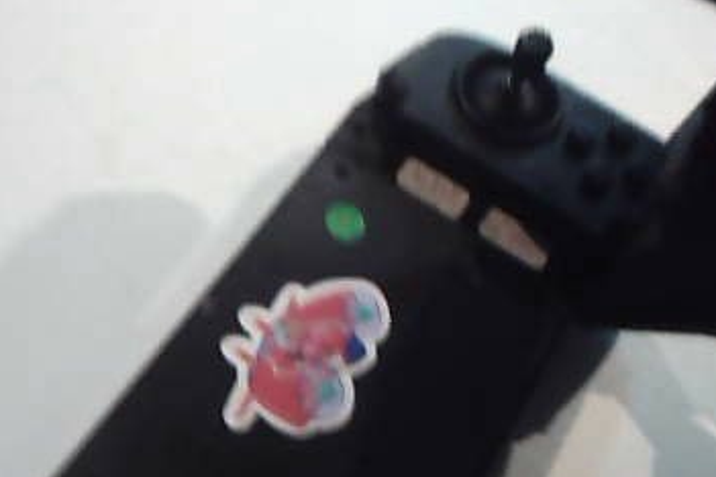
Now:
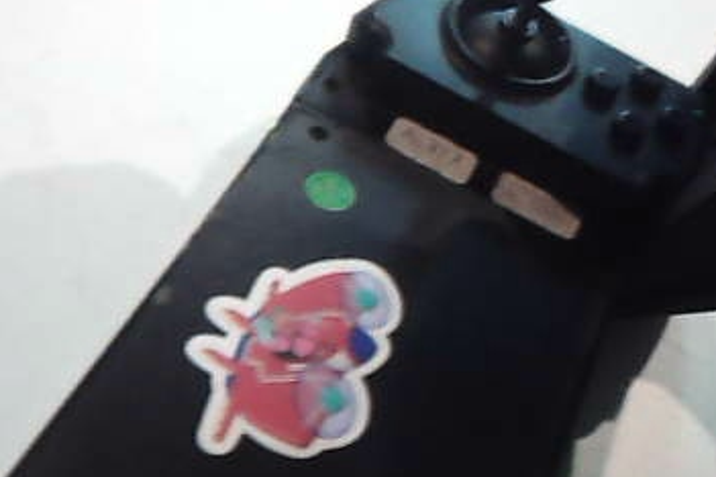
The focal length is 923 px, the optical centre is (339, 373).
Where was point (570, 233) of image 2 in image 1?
[538, 265]
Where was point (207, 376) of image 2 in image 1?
[233, 368]
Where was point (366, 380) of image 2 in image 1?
[354, 379]
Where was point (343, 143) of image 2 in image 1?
[361, 182]
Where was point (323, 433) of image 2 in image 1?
[317, 418]
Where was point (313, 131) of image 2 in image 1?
[337, 171]
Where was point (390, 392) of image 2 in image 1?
[373, 390]
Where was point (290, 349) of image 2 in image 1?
[299, 350]
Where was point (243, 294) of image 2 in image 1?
[267, 304]
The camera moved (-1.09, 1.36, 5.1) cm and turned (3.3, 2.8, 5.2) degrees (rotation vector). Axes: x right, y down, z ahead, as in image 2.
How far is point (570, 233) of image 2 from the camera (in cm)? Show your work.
In image 1: (538, 265)
Lens distortion: small
Without the rotation = (538, 265) rotated by (-3.3, -2.8, -5.2) degrees = (482, 304)
Parallax in x = 482 - 570 = -88 px
Pixels from centre = 482 - 339 = 143 px
Depth = (focal length · move right - pixels from centre · move ahead) / parallax = (923 · (-1.09) - 143 · 5.1) / (-88) = (-1006.07 - 729.3) / (-88) = -1735.37 / (-88) = 19.7 cm
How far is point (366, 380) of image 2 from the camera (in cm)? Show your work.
In image 1: (354, 379)
Lens distortion: small
Without the rotation = (354, 379) rotated by (-3.3, -2.8, -5.2) degrees = (312, 433)
Parallax in x = 312 - 366 = -54 px
Pixels from centre = 312 - 339 = -27 px
Depth = (focal length · move right - pixels from centre · move ahead) / parallax = (923 · (-1.09) - (-27) · 5.1) / (-54) = (-1006.07 - (-137.7)) / (-54) = -868.37 / (-54) = 16.1 cm
